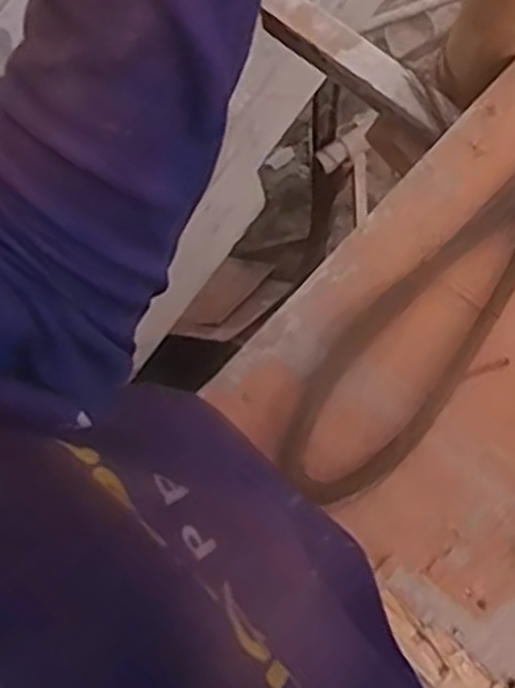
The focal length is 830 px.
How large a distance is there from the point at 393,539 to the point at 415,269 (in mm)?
215

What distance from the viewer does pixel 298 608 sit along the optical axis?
1.351 feet

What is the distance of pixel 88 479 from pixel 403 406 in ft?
1.27

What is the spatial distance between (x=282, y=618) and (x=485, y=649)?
29.2 cm

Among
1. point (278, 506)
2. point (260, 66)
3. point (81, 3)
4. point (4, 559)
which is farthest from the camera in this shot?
point (260, 66)

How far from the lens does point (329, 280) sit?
2.253 ft

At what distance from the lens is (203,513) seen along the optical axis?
1.283 ft

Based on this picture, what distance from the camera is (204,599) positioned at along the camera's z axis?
1.008 ft

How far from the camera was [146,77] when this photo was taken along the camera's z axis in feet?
0.94

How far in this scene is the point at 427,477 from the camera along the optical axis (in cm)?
64.3

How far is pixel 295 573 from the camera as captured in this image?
0.45m

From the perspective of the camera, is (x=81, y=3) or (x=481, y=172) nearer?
(x=81, y=3)

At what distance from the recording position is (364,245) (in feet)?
2.27

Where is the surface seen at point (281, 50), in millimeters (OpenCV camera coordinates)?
(45, -556, 1544)

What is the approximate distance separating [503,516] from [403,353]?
0.14 metres

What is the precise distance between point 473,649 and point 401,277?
0.942 feet

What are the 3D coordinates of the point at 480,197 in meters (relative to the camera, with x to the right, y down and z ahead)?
(0.192, -0.126, 0.700)

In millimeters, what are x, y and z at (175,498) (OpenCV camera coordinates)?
(-35, 67, 370)

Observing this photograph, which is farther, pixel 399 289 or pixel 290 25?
pixel 290 25

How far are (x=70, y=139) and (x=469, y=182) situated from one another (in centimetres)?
47.4

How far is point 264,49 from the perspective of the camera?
59.99 inches

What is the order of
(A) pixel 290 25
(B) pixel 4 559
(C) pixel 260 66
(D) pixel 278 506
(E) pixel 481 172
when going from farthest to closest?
(C) pixel 260 66 > (A) pixel 290 25 > (E) pixel 481 172 > (D) pixel 278 506 > (B) pixel 4 559

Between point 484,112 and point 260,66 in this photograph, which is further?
point 260,66
